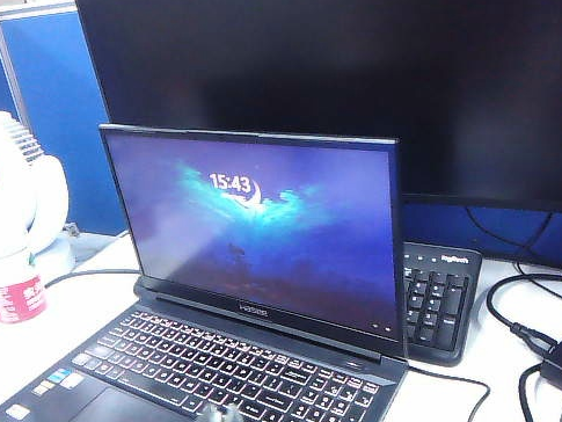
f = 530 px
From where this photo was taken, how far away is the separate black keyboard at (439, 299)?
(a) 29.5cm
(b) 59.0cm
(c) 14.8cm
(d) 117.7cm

(b) 59.0cm

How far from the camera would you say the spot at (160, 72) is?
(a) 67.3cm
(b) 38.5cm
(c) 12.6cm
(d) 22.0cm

(a) 67.3cm

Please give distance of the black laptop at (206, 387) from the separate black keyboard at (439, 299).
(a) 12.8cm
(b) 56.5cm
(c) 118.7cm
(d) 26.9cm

(d) 26.9cm

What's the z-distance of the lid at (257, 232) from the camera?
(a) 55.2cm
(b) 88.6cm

(a) 55.2cm

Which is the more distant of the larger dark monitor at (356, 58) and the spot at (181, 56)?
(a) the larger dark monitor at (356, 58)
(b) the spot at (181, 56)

(b) the spot at (181, 56)

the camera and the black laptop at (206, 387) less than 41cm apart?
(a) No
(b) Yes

(a) No

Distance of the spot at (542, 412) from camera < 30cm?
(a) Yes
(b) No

(b) No

